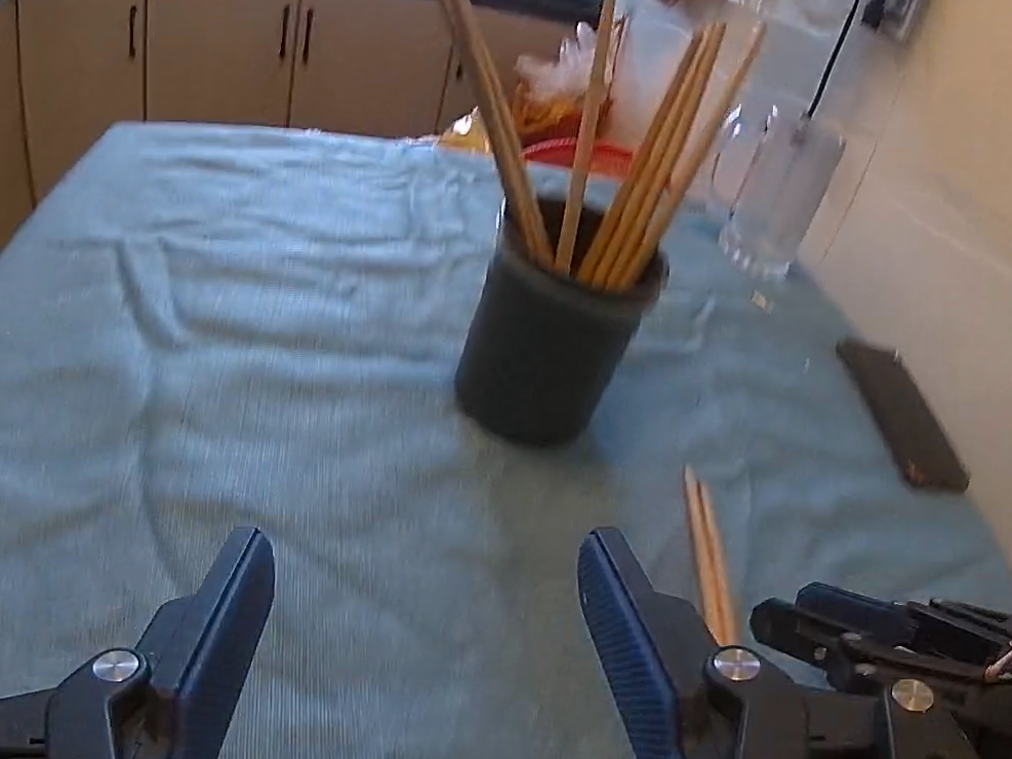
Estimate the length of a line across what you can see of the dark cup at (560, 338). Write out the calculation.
Physical size ≈ 7.0 cm
Endpoints: (475, 313), (620, 357)
Size in pixels = √((620 - 475)² + (357 - 313)²) = 152 px
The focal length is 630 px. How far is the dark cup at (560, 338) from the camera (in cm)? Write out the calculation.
Distance from the camera = focal length × physical size / size in pixels = 630 × 7.0 / 152 = 29.0 cm
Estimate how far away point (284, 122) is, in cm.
143.0
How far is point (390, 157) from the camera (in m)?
0.549
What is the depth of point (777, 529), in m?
0.300
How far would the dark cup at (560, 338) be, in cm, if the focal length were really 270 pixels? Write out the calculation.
Distance from the camera = focal length × physical size / size in pixels = 270 × 7.0 / 152 = 12.4 cm
